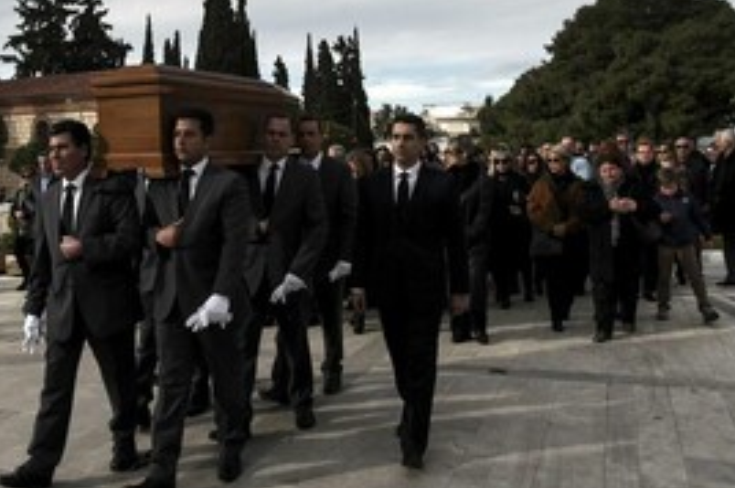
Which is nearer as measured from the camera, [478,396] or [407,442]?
[407,442]

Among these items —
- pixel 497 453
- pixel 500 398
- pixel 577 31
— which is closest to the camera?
pixel 497 453

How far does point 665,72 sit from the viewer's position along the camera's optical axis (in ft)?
104

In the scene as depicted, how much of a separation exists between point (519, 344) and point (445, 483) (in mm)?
3711

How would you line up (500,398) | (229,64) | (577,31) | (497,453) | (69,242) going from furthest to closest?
1. (229,64)
2. (577,31)
3. (500,398)
4. (497,453)
5. (69,242)

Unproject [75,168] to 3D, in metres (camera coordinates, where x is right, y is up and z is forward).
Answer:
(-1.58, 0.40, 3.96)

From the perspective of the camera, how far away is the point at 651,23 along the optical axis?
46.3 m

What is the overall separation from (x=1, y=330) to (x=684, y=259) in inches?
282

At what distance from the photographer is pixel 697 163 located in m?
11.3

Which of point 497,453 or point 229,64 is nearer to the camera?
point 497,453

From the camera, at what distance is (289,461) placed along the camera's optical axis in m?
4.46

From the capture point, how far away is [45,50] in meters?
62.2

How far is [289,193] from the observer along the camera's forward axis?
17.1 feet

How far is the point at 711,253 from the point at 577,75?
30.7 metres

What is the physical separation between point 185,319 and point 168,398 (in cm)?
40

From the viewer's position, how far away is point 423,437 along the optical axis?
4.40 meters

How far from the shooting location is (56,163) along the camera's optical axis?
386cm

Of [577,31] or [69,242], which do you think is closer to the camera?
[69,242]

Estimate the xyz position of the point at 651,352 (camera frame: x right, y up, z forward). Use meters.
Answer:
(2.35, -0.88, 7.38)

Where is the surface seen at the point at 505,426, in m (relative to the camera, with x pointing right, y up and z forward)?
(0.80, -1.10, 5.20)

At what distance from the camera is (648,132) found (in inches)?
1288

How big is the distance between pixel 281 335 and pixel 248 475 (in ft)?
3.93

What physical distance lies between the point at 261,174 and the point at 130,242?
1613 mm
